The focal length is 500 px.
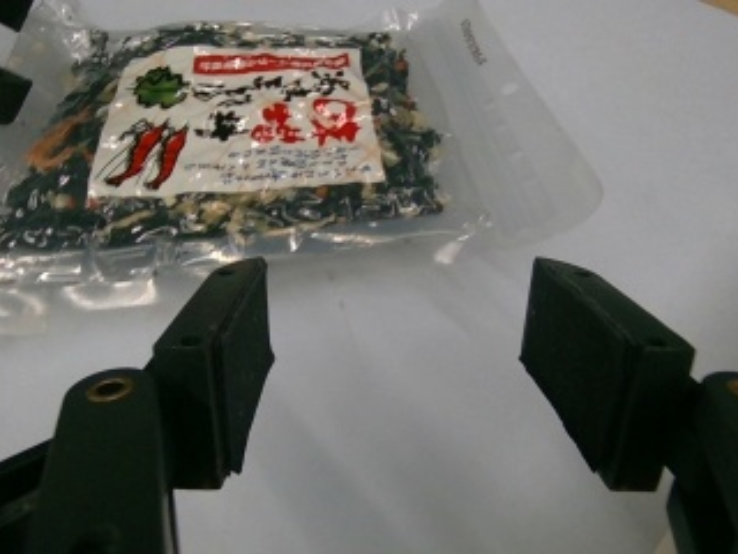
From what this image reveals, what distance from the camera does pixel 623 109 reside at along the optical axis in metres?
0.269

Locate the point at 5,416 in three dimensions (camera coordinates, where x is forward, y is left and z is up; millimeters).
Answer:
(172, 128, -49)

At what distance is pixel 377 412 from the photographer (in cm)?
17.9

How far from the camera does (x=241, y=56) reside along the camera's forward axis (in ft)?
0.802

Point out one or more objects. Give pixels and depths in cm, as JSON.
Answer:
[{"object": "bag", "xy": [222, 139], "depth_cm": 21.2}]

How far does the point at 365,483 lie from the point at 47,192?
0.161 metres

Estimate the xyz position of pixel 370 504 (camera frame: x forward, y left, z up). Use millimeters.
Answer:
(164, 0, -74)

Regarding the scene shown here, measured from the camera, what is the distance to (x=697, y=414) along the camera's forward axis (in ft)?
0.225

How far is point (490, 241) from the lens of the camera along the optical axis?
22.1cm

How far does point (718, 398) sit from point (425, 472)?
11.8cm

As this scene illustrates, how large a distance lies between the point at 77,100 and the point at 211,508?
184 mm

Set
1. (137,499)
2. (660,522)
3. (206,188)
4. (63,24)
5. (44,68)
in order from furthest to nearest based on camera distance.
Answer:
1. (63,24)
2. (44,68)
3. (206,188)
4. (660,522)
5. (137,499)

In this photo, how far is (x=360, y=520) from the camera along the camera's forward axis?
16.1 cm

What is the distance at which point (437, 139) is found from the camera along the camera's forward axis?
0.230 meters

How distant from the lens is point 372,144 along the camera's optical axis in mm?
219

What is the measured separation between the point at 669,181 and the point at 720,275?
0.174 feet

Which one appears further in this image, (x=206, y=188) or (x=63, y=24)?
(x=63, y=24)

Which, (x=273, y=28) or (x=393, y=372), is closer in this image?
(x=393, y=372)
